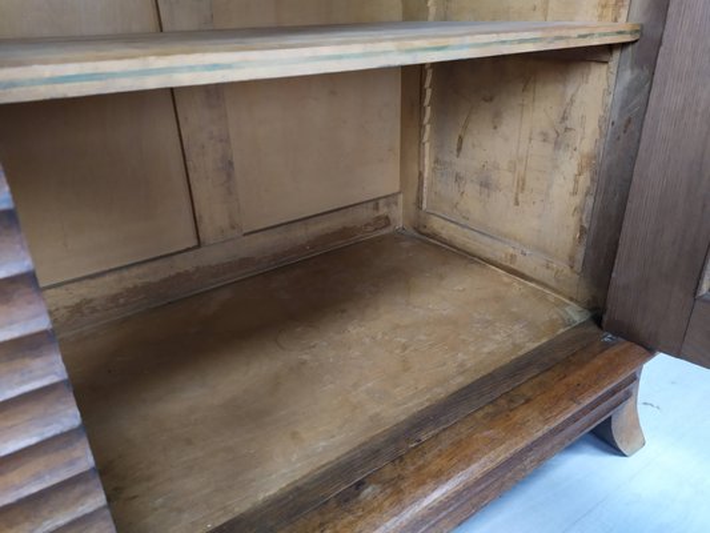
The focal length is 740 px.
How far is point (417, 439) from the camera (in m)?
0.869
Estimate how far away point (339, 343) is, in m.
1.046
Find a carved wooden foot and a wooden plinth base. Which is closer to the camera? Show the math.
Carved wooden foot: pixel (624, 425), depth ≈ 103.5 cm
Wooden plinth base: pixel (490, 448), depth ≈ 85.4 cm
Depths: 85.4 < 103.5
Closer: wooden plinth base
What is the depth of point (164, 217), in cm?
114.0
